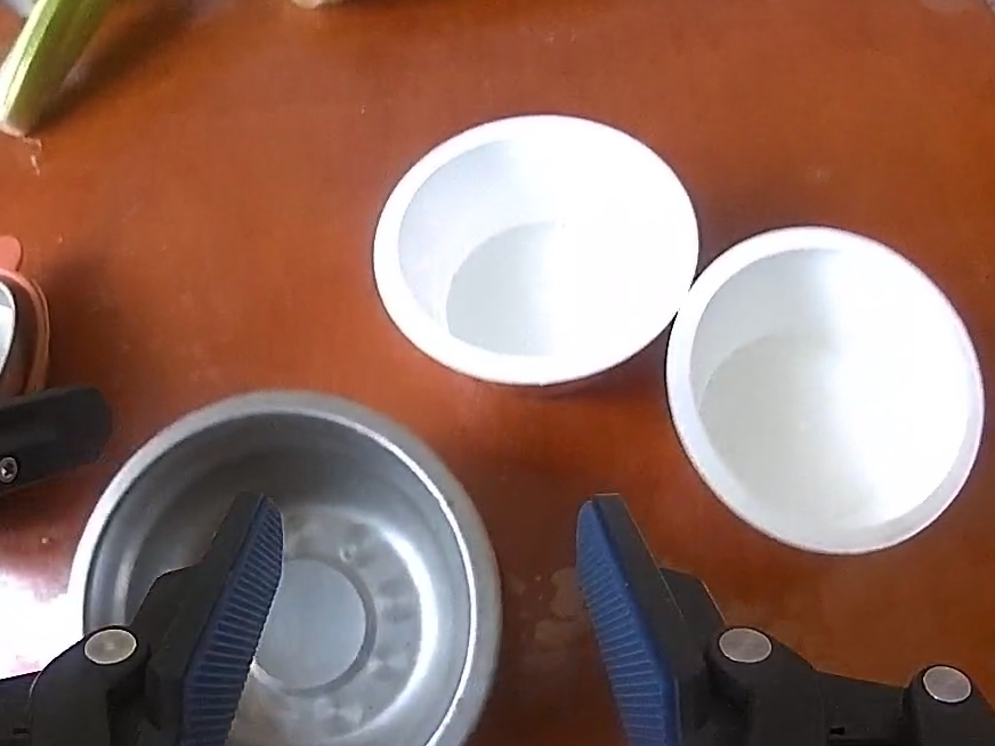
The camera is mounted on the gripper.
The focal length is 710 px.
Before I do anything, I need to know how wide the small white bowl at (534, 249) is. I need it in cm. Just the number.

10.9

